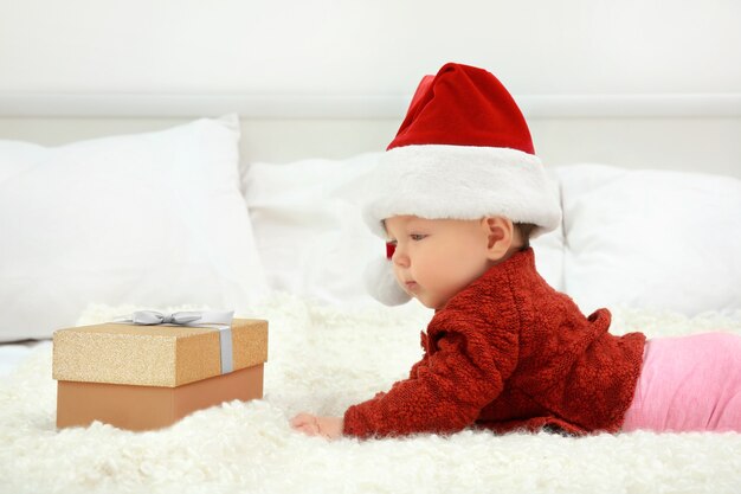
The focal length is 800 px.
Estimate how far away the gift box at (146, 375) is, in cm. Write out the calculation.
Opposite edges: (53, 378), (264, 370)
Physical span ≈ 23.1 cm
Span in pixels = √((264 − 53)² + (378 − 370)²) = 211 px
Distance = focal length × physical span ÷ span in pixels = 800 × 23.1 ÷ 211 = 87.6 cm
